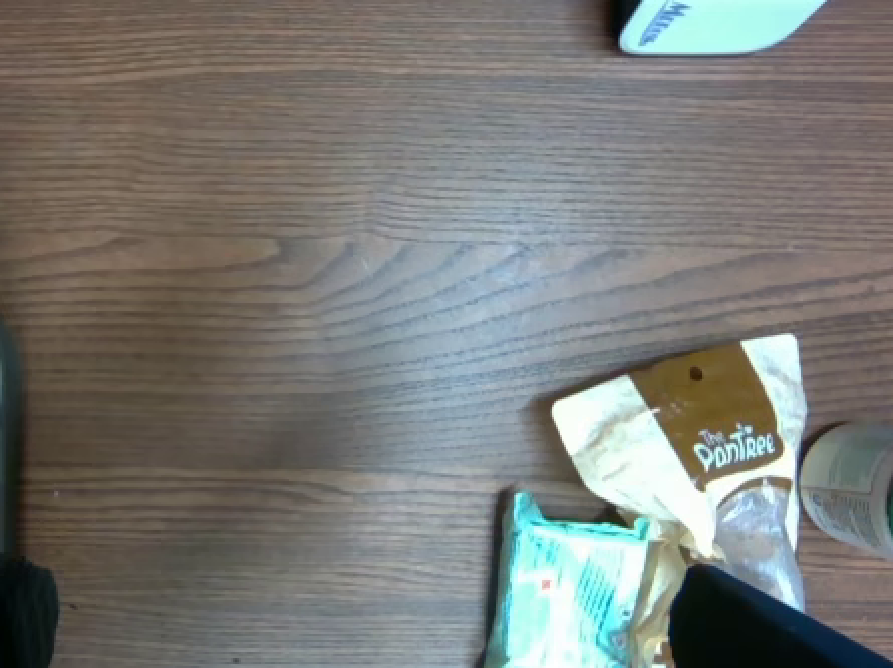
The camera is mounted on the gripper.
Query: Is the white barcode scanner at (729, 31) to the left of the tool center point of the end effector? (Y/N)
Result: N
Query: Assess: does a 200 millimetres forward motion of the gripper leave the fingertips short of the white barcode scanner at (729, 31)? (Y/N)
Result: Y
